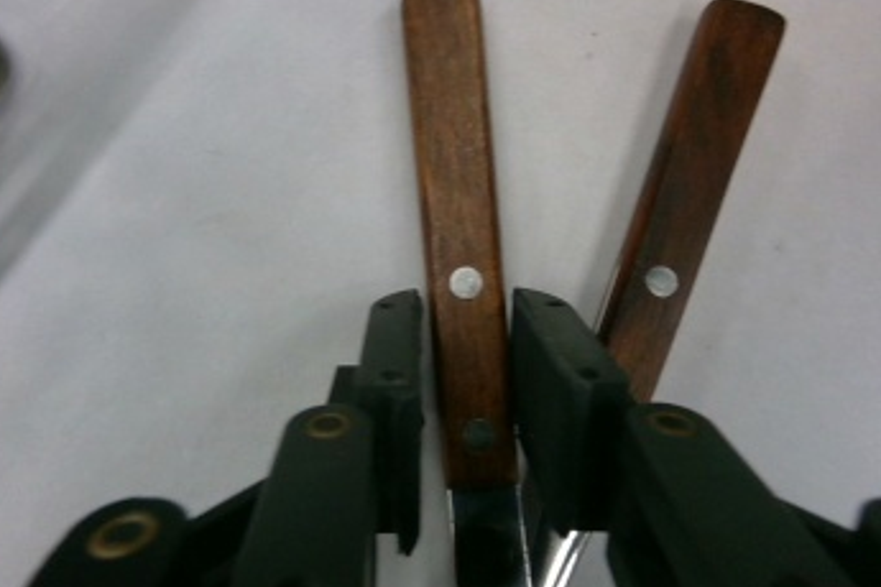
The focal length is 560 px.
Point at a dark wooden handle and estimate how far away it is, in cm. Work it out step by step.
Position in the image: (739, 31)
Endpoints: (647, 184), (719, 209)
Size in pixels = sqrt((719 - 647)**2 + (209 - 184)**2) = 76 px
Actual size ~ 1.5 cm
Distance = focal length * actual size / size in pixels = 560 * 1.5 / 76 = 11.1 cm
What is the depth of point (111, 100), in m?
0.116
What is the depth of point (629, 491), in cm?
6.3
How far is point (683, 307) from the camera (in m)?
0.106
